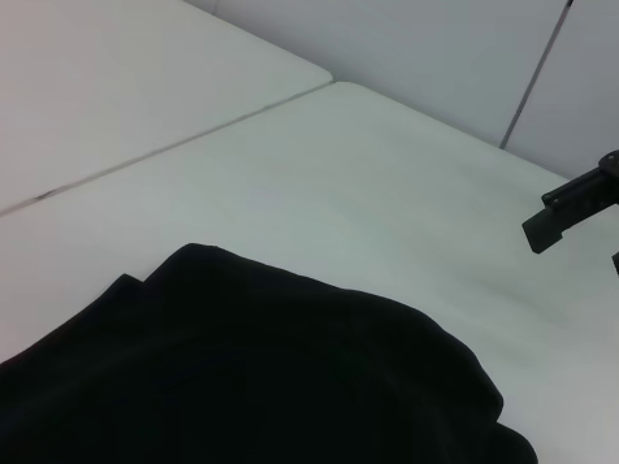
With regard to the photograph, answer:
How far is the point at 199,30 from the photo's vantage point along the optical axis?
906 millimetres

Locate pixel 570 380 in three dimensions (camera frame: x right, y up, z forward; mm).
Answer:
(171, -97, 520)

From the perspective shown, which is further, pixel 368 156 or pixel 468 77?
pixel 468 77

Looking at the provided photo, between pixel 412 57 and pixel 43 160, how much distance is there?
48.3cm

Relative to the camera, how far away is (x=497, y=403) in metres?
0.453

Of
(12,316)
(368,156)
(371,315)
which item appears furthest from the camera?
(368,156)

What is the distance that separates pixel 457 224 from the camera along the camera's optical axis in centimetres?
67.5

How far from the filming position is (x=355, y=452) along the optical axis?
39.4 cm

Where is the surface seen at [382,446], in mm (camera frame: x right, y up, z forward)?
(37, -108, 400)

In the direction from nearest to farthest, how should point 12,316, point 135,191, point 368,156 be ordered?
point 12,316 → point 135,191 → point 368,156

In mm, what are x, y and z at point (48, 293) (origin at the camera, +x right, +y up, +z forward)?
(-141, -33, 435)

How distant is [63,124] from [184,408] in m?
0.307

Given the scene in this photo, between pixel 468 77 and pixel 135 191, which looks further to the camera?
pixel 468 77

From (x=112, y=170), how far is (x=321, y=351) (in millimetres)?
227

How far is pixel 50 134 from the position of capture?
1.934ft

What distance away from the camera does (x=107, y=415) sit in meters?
0.370

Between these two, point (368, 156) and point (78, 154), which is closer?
point (78, 154)

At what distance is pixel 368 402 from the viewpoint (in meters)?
0.418

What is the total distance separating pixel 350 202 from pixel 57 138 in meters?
0.231

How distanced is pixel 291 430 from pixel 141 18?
612 millimetres

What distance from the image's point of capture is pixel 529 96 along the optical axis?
861 millimetres

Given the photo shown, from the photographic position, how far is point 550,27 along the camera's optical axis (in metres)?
0.827

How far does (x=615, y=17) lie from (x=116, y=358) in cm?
63.0
